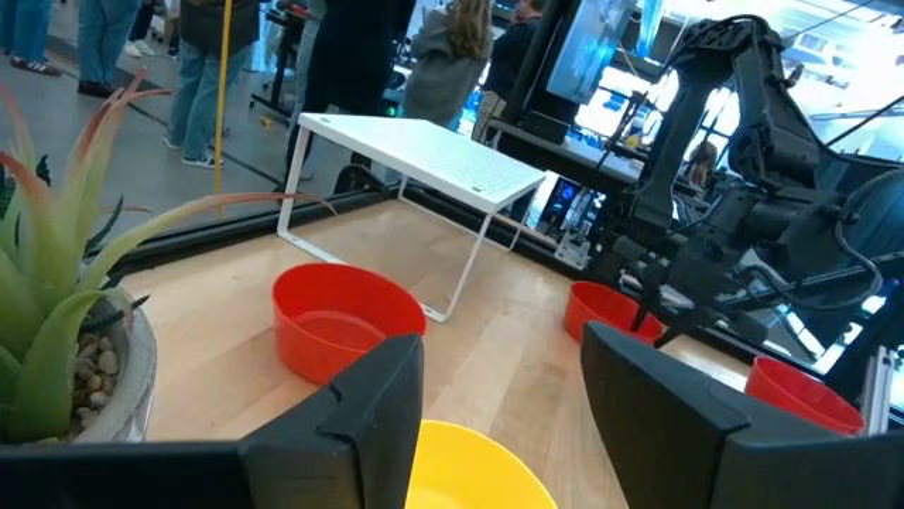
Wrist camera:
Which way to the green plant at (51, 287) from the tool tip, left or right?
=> Hmm, left.
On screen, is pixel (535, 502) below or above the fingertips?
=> Pixel (535, 502) appears below the fingertips in the picture.
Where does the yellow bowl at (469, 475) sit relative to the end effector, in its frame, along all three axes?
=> 2 mm to the left, 153 mm down and 110 mm forward in the hand's frame.
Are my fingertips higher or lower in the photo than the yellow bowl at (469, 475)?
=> In the photo, the fingertips appear higher than the yellow bowl at (469, 475).
